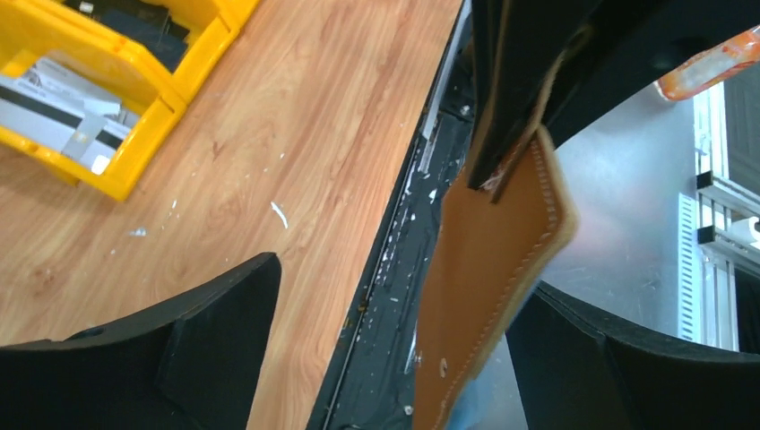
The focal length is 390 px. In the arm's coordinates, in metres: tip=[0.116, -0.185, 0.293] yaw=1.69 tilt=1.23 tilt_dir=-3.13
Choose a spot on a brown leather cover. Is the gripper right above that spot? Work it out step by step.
Brown leather cover: at (502, 237)
Going straight down, the gripper lands at: (308, 322)
Error right in the picture ≈ 0.017 m
Error up in the picture ≈ -0.003 m
Picture right, in the arm's axes = (cos(yaw), sin(yaw)) = (cos(1.69), sin(1.69)) = (-0.119, 0.993)
Picture up, in the arm's axes = (-sin(yaw), cos(yaw)) = (-0.993, -0.119)
Move = error right · picture right + error up · picture up = 0.017 · (-0.119, 0.993) + (-0.003) · (-0.993, -0.119) = (0.001, 0.017) m
Goal = tip + move = (0.116, -0.185) + (0.001, 0.017) = (0.117, -0.168) m
Length of the move = √(0.001² + 0.017²) = 0.017 m
Lined up (within 0.02 m)? 0.017 < 0.02, so yes
